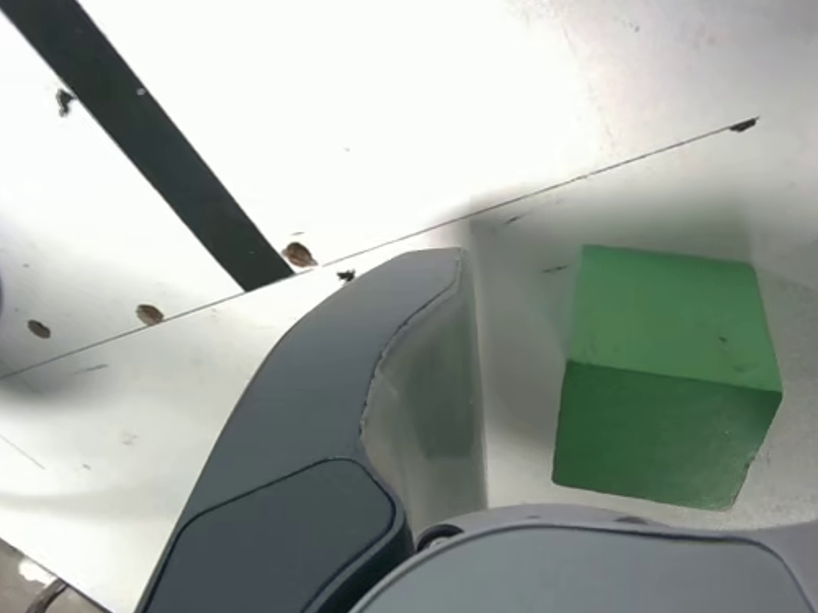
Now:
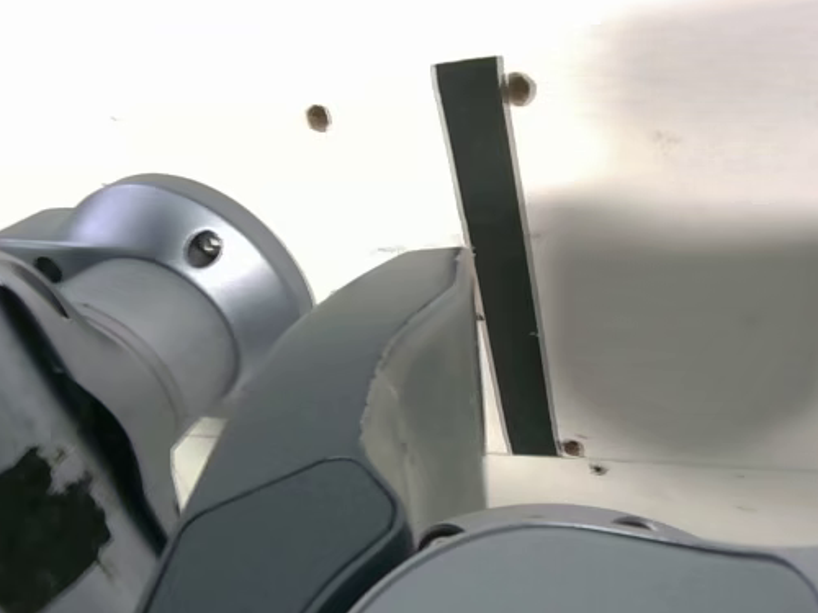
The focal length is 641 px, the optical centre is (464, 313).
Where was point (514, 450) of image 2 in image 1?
[244, 284]
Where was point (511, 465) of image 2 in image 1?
[256, 307]
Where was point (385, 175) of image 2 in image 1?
out of view
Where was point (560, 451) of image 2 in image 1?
[291, 266]
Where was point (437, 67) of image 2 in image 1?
out of view
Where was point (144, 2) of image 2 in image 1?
out of view
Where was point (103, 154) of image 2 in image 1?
out of view
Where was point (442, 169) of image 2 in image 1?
out of view
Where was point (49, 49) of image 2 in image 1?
out of view
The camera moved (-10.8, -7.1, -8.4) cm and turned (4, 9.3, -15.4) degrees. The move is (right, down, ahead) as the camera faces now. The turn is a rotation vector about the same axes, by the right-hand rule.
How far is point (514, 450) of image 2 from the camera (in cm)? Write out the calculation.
Same point in image 1: (244, 284)
Lens distortion: small
Corrected for the turn = (244, 284) rotated by (-4, -9.3, 15.4) degrees = (133, 252)
Shift in x = 133 - 514 = -381 px
Pixels from centre = 133 - 464 = -331 px
Depth = (focal length * move right - pixels from centre * move ahead) / shift = (641 * (-10.8) - (-331) * (-8.4)) / (-381) = (-6922.8 - 2780.4) / (-381) = -9703.2 / (-381) = 25.5 cm
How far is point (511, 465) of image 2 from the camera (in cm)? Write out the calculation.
Same point in image 1: (256, 307)
Lens distortion: small
Corrected for the turn = (256, 307) rotated by (-4, -9.3, 15.4) degrees = (139, 279)
Shift in x = 139 - 511 = -372 px
Pixels from centre = 139 - 464 = -325 px
Depth = (focal length * move right - pixels from centre * move ahead) / shift = (641 * (-10.8) - (-325) * (-8.4)) / (-372) = (-6922.8 - 2730) / (-372) = -9652.8 / (-372) = 25.9 cm
